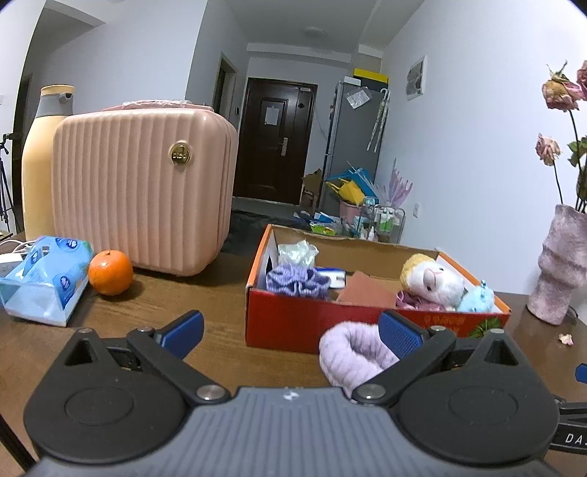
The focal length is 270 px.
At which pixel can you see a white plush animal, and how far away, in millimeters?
(434, 280), 286 millimeters

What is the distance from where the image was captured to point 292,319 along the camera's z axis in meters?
0.253

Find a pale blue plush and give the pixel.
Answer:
(477, 297)

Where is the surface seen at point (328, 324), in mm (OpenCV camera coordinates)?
(34, 76, 255)

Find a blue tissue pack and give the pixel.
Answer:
(44,280)

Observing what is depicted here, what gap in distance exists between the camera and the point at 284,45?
3.539 metres

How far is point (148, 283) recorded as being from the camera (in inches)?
13.63

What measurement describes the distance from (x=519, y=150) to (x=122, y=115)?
46.98 inches

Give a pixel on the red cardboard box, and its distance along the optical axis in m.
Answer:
(293, 319), 0.253 m

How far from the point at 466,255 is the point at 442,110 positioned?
94.4 centimetres

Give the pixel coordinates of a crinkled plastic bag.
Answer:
[297,251]

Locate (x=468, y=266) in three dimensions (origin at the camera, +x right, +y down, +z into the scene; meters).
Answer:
(0.786, 0.094, 1.043)

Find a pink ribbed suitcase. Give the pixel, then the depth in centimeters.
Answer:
(143, 194), 31.8 centimeters

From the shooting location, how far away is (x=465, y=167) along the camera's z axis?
1140 millimetres

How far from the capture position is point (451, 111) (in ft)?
4.124

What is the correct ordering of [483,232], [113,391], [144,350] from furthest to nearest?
[483,232] → [144,350] → [113,391]

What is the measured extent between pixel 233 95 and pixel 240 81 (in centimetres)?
39.6

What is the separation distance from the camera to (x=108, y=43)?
6.140 feet

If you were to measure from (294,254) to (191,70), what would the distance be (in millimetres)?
2560

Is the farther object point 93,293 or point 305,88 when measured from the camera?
point 305,88

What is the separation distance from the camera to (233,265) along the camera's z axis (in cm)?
44.8

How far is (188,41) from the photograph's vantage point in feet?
6.393

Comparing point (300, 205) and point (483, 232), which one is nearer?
point (483, 232)
